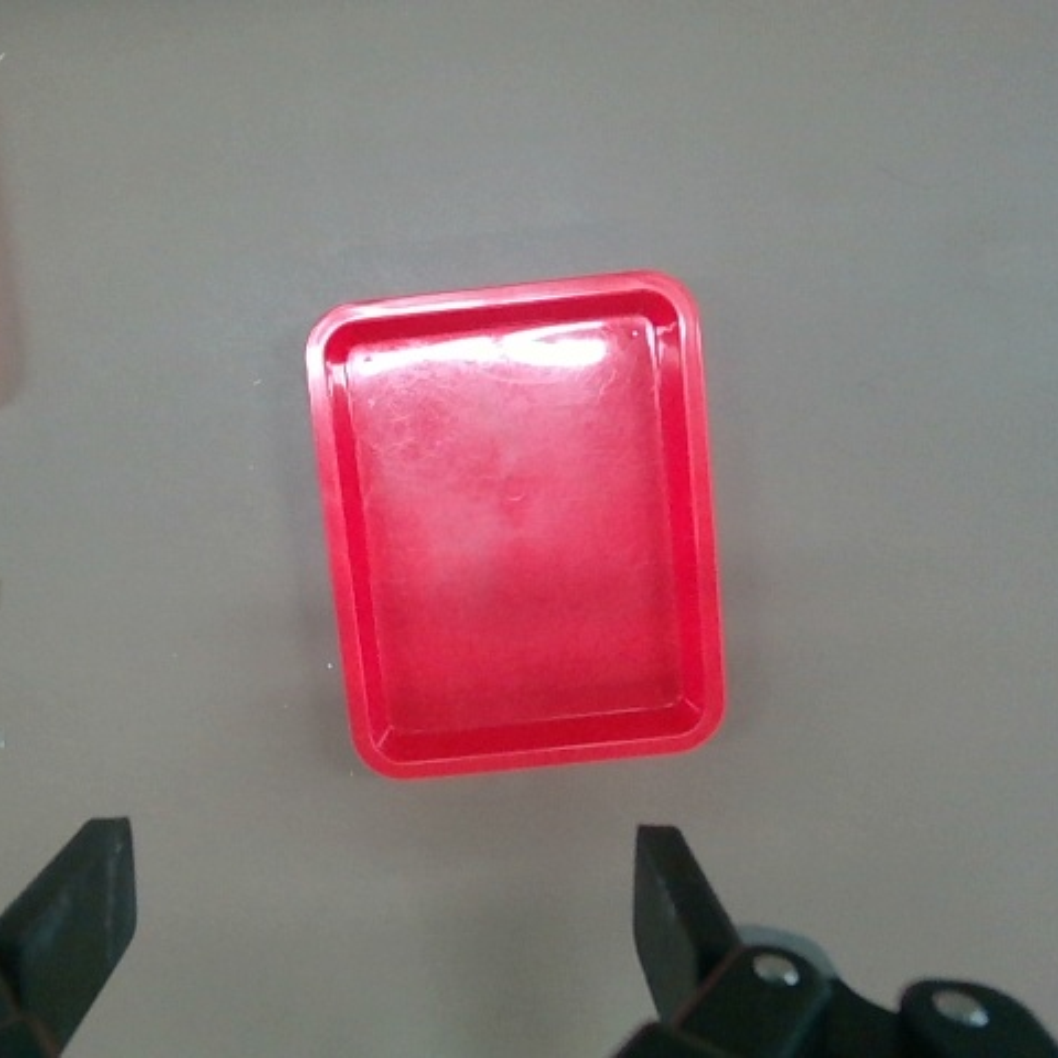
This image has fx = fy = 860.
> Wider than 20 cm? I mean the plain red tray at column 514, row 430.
Yep
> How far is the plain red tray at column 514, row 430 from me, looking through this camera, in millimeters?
602 mm
